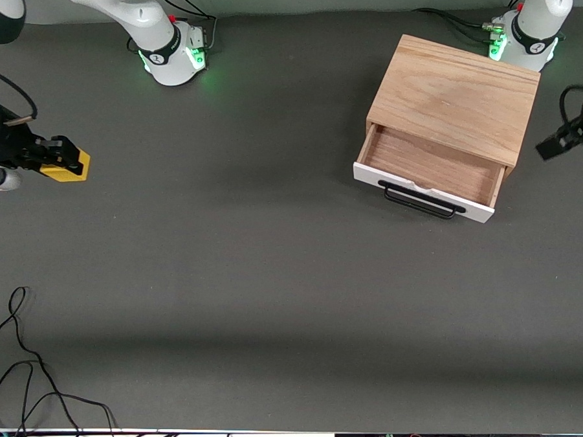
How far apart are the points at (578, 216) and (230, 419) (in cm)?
97.4
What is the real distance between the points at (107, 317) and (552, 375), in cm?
105.1
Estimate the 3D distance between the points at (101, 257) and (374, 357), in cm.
73.5
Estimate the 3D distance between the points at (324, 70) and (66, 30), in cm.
86.3
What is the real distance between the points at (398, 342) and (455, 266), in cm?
23.3
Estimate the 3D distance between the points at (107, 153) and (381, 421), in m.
1.012
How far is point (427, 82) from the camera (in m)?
0.983
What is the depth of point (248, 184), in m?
1.148
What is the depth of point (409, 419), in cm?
92.8
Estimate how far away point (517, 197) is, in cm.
109.7
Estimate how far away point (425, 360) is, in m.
0.972
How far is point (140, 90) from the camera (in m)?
1.270
